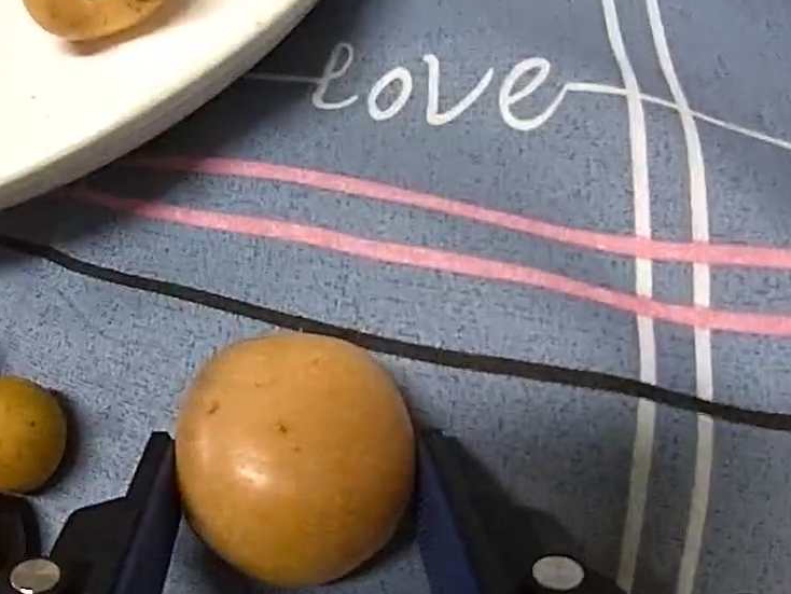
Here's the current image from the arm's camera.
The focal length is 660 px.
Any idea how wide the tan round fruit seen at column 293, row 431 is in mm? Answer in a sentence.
Measured across, the tan round fruit seen at column 293, row 431 comes to 40mm.
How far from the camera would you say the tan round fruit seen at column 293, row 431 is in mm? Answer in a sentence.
The camera sees the tan round fruit seen at column 293, row 431 at a depth of 102mm.
